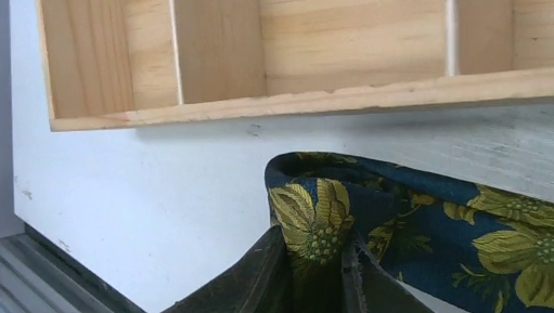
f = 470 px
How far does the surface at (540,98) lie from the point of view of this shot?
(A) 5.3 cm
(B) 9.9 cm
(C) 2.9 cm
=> B
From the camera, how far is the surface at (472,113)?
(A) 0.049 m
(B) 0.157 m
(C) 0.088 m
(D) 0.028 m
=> B
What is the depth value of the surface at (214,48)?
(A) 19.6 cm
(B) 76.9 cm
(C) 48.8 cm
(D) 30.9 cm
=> A
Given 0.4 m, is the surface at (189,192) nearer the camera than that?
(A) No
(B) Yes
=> B
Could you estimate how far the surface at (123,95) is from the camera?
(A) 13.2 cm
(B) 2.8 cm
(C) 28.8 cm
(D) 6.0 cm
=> C
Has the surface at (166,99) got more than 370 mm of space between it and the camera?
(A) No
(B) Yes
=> A
